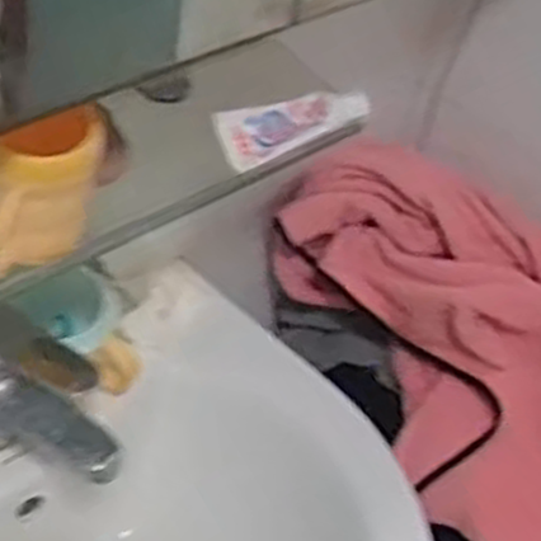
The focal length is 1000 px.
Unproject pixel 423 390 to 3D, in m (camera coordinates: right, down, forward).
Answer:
(0.134, 0.104, 0.929)

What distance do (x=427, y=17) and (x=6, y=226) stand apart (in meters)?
0.56

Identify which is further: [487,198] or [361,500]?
[487,198]

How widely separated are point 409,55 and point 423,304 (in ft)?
0.86

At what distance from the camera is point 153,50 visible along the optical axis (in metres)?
1.79

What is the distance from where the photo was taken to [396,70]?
3.413 feet

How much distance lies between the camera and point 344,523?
2.518 ft

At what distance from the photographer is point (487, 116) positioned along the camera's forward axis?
3.366 feet

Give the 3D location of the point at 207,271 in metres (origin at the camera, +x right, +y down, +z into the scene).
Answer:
(-0.067, 0.000, 1.063)

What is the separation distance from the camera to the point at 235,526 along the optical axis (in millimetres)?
805

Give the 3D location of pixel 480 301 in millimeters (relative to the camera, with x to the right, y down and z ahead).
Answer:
(183, 25, 916)

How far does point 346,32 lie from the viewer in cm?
103.6

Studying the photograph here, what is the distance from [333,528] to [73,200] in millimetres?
330

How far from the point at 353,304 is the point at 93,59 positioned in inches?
43.59

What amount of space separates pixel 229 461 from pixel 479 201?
0.33 metres

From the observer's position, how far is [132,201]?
1110 millimetres

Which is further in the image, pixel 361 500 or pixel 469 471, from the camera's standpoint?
pixel 469 471

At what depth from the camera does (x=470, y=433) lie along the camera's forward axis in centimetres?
92.2

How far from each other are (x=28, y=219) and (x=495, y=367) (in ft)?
1.59

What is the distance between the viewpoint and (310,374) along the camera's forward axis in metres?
0.83
